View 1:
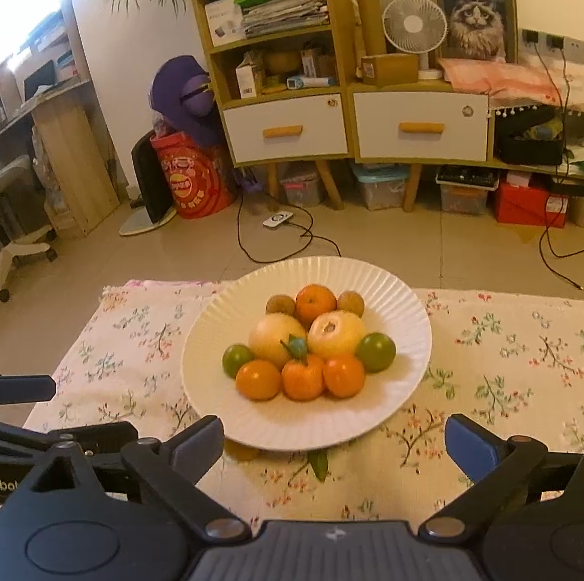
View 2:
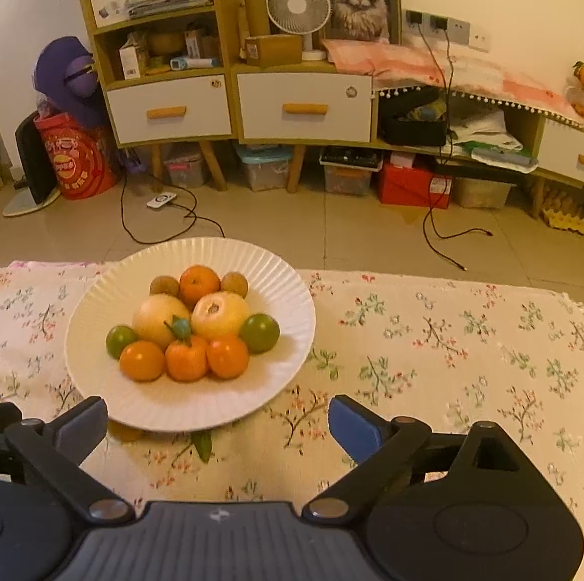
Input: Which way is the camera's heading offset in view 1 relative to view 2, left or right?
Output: Left
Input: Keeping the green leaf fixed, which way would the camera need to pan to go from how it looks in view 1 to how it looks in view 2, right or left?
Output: Right
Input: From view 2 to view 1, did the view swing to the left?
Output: Yes
